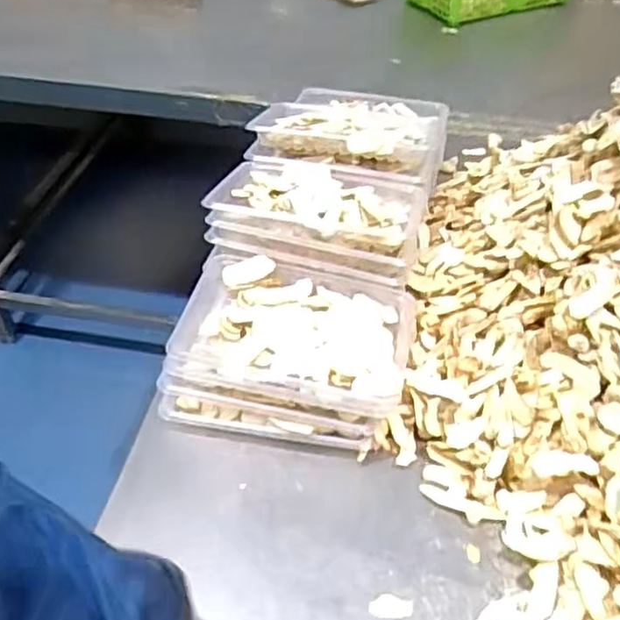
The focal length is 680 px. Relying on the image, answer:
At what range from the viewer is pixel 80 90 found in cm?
121.5

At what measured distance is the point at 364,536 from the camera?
1.902 ft

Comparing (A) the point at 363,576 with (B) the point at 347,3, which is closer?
(A) the point at 363,576

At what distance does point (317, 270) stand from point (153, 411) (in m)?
0.214

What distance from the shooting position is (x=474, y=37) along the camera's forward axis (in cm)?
136.2

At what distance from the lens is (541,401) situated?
0.613 meters

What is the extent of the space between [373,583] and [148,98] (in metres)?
0.937

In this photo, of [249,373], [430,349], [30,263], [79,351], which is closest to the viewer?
[249,373]

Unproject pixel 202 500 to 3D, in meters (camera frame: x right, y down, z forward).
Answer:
(-0.097, 0.171, 0.599)

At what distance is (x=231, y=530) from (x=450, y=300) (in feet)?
1.025

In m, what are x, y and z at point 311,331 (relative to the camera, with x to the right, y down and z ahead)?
(0.002, 0.020, 0.627)

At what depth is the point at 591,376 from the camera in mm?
603

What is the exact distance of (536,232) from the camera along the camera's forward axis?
0.693 meters

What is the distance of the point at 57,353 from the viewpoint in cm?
176.4

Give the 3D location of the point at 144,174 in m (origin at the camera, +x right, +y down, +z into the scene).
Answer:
(-0.515, -0.421, 2.106)

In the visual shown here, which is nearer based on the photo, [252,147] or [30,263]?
[252,147]

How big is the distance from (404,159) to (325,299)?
0.668 feet

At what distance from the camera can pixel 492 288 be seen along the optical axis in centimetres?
68.8

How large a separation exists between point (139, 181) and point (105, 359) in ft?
2.072

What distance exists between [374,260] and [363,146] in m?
0.169

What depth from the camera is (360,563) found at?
1.842 feet

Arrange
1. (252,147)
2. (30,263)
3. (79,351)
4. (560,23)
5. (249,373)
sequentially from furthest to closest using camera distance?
1. (30,263)
2. (79,351)
3. (560,23)
4. (252,147)
5. (249,373)

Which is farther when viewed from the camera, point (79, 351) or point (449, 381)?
point (79, 351)
